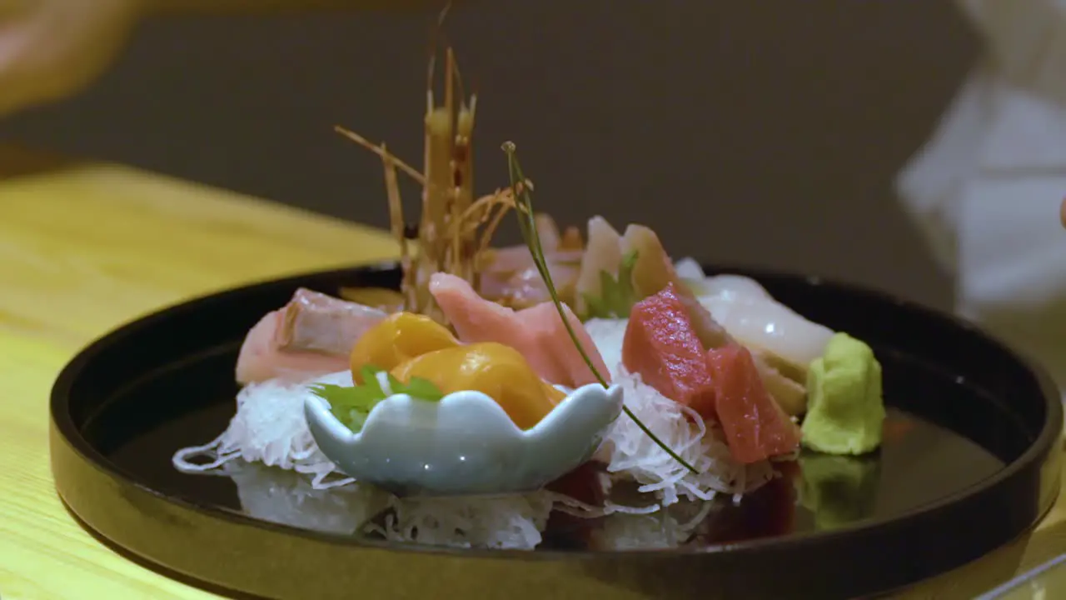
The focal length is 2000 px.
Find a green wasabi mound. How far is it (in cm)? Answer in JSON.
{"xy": [844, 399], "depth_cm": 58.1}
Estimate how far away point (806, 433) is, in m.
0.58
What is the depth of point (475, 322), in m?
0.57
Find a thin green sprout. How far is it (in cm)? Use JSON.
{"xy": [548, 283], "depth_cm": 53.8}
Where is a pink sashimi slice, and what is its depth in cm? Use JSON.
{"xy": [520, 331], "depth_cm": 57.0}
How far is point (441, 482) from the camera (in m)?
0.52
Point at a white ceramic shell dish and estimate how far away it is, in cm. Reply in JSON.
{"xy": [464, 441], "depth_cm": 51.2}
